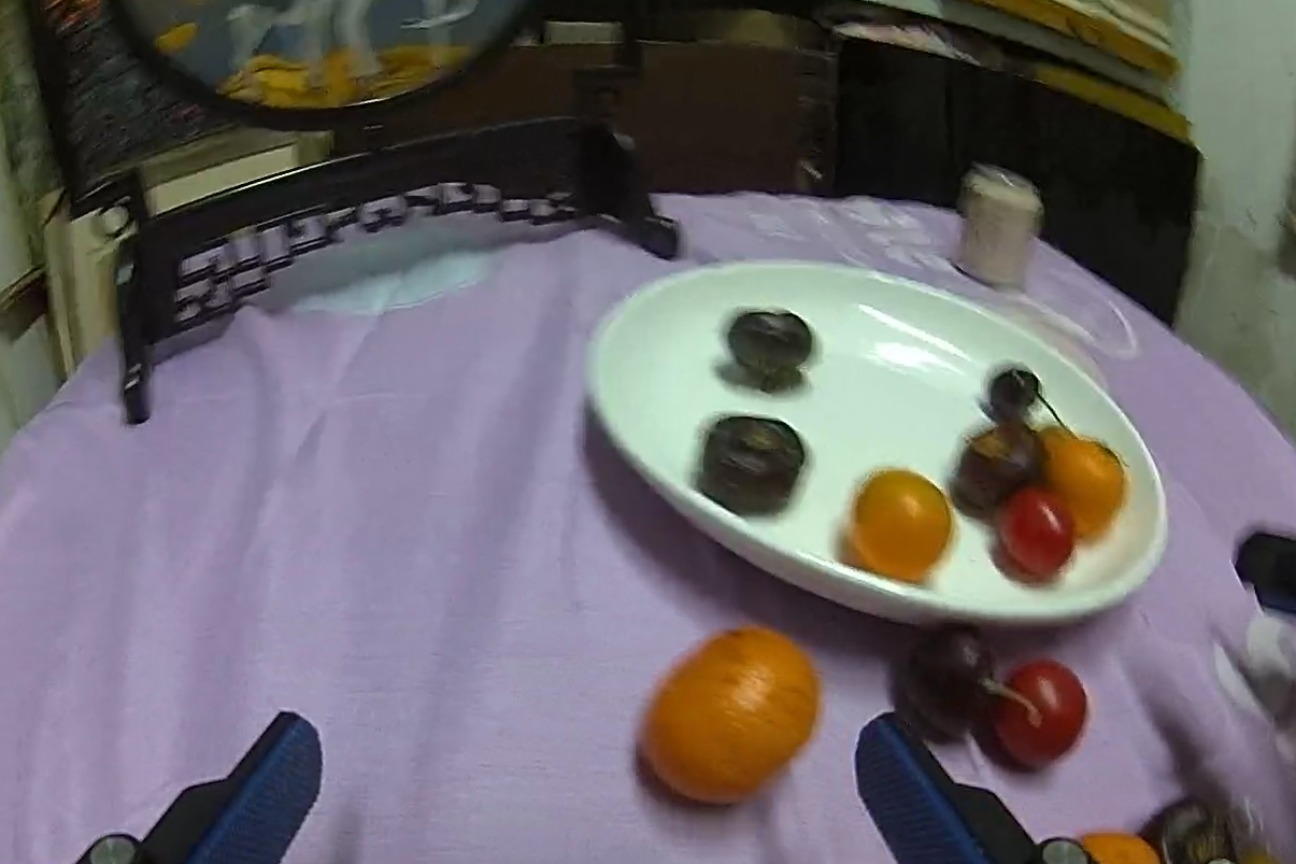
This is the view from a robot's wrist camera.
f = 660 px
Q1. To pan the camera from the loose orange at (730, 712) toward the dark cherry at (945, 696), which way should it not turn, right or left?
A1. left

Q2. From the camera's view, which side of the red tomato at (1037, 712) should you push, right or left, to slide it toward the loose orange at (730, 712)?
A2. right

Q3. To centre the red tomato at (1037, 712) in a zoomed-in view, which direction should the view window pan, right or left?
A3. right

Q4. If this photo were printed as a transparency, would the dark cherry at (945, 696) appear on the left or right when viewed face-up?
A4. right

